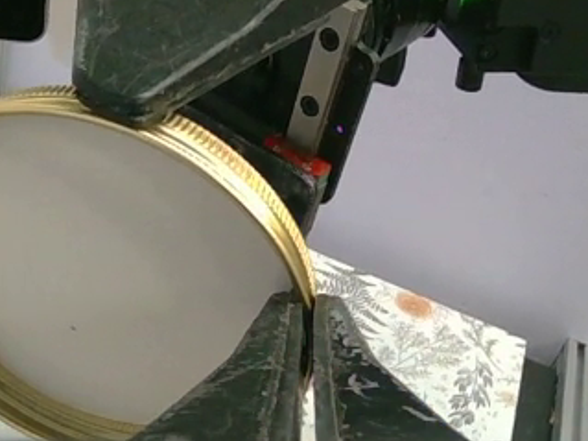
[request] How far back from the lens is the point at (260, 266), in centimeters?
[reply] 14.1
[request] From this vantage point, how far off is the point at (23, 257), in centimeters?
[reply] 15.0
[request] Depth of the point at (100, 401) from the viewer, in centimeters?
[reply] 17.1
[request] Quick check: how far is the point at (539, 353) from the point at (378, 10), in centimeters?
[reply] 67.3
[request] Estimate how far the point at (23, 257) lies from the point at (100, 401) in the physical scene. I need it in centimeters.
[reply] 3.9
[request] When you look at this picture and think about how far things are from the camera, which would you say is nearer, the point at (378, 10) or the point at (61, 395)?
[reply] point at (61, 395)
